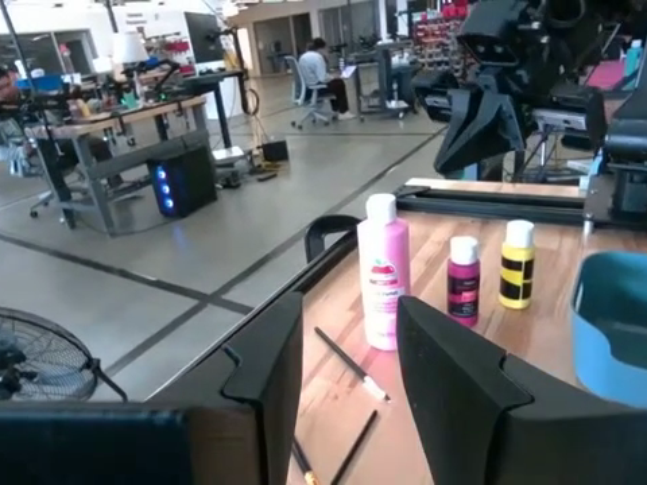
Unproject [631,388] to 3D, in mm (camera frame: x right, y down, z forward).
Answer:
(238, 113, 339)

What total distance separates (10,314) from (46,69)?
169.75 inches

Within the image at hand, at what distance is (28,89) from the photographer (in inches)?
130.08

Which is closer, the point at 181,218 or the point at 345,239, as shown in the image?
the point at 345,239

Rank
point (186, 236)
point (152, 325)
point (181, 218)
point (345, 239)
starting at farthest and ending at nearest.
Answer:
1. point (181, 218)
2. point (186, 236)
3. point (152, 325)
4. point (345, 239)

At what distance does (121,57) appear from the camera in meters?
3.15

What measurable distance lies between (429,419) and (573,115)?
0.34 m

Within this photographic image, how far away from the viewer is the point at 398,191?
855mm

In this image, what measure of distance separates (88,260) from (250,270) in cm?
122.7

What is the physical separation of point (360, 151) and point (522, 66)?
446.6cm

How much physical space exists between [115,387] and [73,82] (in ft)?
9.66

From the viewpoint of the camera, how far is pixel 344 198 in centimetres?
348.6

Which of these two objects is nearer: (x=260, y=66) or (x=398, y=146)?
(x=398, y=146)

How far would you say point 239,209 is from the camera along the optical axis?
354.1 cm

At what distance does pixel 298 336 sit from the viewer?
0.09 meters

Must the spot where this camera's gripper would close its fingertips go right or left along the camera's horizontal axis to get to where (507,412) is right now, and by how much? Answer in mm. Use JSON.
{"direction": "right", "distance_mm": 17}

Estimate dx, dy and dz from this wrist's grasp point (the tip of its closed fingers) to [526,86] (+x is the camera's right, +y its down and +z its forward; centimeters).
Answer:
(16.2, -15.0, 25.8)

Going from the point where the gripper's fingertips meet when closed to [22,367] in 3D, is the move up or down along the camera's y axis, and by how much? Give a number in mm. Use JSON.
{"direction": "down", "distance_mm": 373}

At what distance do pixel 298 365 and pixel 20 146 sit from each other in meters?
4.61

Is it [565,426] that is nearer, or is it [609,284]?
[565,426]

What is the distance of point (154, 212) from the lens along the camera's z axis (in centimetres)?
366.3

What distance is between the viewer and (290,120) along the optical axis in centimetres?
598.1

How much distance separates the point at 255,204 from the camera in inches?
141.57

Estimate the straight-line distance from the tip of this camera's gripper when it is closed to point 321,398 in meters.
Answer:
0.33

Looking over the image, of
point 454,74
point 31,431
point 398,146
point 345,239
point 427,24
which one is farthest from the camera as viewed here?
point 427,24

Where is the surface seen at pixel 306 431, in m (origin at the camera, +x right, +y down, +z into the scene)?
(-0.015, 0.165, 0.377)

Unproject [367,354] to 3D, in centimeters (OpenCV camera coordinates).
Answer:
(4.6, 11.9, 46.0)
